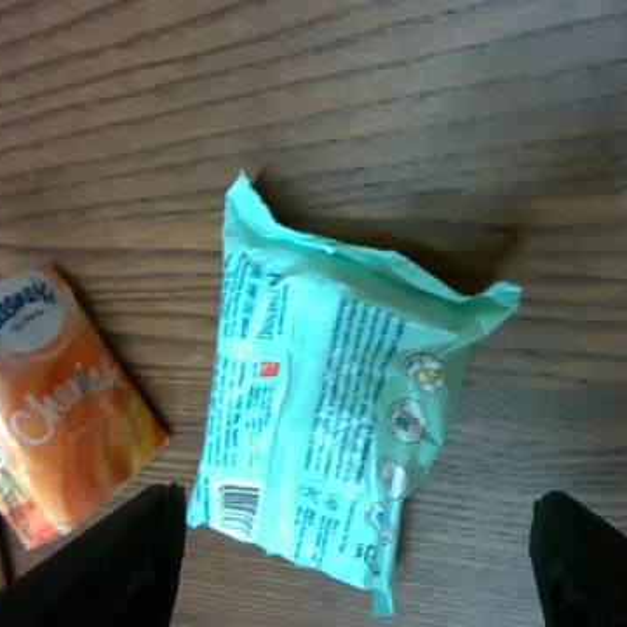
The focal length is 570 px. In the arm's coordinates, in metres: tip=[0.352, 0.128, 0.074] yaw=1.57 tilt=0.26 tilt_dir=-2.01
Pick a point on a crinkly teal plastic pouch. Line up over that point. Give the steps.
Crinkly teal plastic pouch: at (347, 333)
Spot straight below the gripper: (410, 381)
Error right in the picture: about -0.017 m
Error up in the picture: about 0.012 m
Picture right, in the arm's axes = (cos(yaw), sin(yaw)) = (cos(1.57), sin(1.57)) = (0.001, 1.000)
Picture up, in the arm's axes = (-sin(yaw), cos(yaw)) = (-1.000, 0.001)
Move = error right * picture right + error up * picture up = -0.017 * (0.001, 1.000) + 0.012 * (-1.000, 0.001) = (-0.012, -0.017) m
Target = tip + move = (0.352, 0.128) + (-0.012, -0.017) = (0.340, 0.111) m
Distance to move = sqrt((-0.012)^2 + (-0.017)^2) = 0.021 m
Already lined up (within 0.02 m)? 0.021 >= 0.02, so no
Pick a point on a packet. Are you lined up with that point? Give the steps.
Packet: at (2, 359)
Spot straight below the gripper: (410, 381)
Error right in the picture: about -0.115 m
Error up in the picture: about -0.001 m
Picture right, in the arm's axes = (cos(yaw), sin(yaw)) = (cos(1.57), sin(1.57)) = (0.001, 1.000)
Picture up, in the arm's axes = (-sin(yaw), cos(yaw)) = (-1.000, 0.001)
Move = error right * picture right + error up * picture up = -0.115 * (0.001, 1.000) + (-0.001) * (-1.000, 0.001) = (0.001, -0.115) m
Target = tip + move = (0.352, 0.128) + (0.001, -0.115) = (0.353, 0.013) m
Distance to move = sqrt(0.001^2 + (-0.115)^2) = 0.115 m
Lined up (within 0.02 m)? 0.115 >= 0.02, so no
